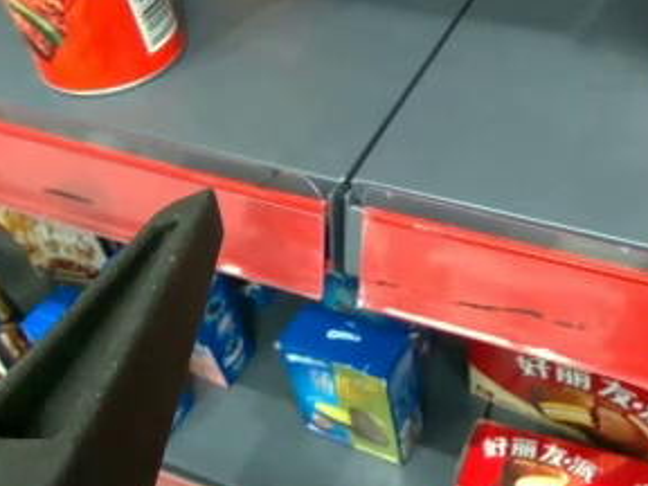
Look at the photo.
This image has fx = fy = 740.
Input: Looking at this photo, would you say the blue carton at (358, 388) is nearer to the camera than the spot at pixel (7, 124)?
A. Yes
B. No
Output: B.
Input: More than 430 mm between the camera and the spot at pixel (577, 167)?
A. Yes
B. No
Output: B.
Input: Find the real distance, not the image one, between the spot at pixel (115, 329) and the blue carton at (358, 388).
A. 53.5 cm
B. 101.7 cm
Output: A.
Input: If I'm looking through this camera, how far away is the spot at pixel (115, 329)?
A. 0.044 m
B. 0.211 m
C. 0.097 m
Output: C.
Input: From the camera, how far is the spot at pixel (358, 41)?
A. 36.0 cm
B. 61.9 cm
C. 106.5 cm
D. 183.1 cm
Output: A.
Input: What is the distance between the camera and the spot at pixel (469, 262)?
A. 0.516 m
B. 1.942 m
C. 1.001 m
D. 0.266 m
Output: D.
